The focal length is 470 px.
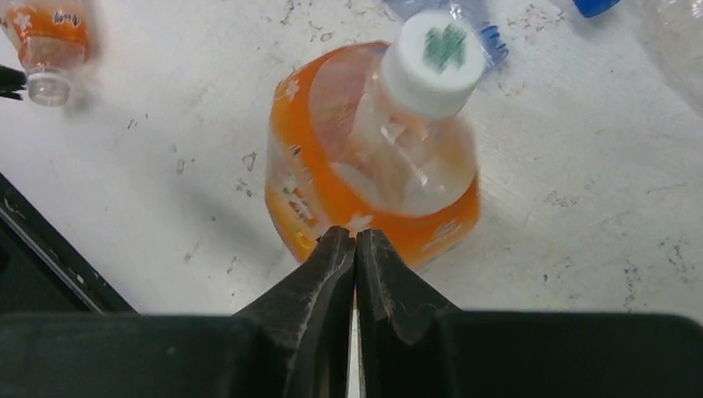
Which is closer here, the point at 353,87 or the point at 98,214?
the point at 353,87

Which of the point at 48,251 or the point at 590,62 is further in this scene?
the point at 48,251

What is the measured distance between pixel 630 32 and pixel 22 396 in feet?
1.190

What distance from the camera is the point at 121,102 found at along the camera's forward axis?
392 mm

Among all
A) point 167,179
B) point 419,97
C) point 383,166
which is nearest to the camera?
point 419,97

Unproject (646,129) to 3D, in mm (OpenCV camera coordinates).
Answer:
(191, -45, 292)

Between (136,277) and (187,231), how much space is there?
0.055m

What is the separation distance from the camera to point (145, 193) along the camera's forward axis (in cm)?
37.6

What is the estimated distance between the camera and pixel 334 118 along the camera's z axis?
169mm

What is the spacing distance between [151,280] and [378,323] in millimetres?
333

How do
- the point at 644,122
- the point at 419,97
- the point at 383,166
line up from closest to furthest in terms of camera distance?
the point at 419,97 → the point at 383,166 → the point at 644,122

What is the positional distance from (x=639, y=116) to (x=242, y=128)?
28.0 cm

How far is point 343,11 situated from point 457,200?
229mm

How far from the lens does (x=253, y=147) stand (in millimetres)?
358

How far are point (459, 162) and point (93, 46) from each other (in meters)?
0.372

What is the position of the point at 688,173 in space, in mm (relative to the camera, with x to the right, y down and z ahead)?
(212, -16, 284)

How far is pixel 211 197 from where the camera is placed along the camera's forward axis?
0.361 metres

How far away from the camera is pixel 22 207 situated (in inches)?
15.95

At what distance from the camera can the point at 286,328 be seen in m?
0.071

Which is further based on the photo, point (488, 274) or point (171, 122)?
point (171, 122)

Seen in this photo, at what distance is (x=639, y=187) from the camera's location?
0.950ft

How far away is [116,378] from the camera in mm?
31

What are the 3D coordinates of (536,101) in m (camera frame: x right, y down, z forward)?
(0.126, -0.067, 0.311)
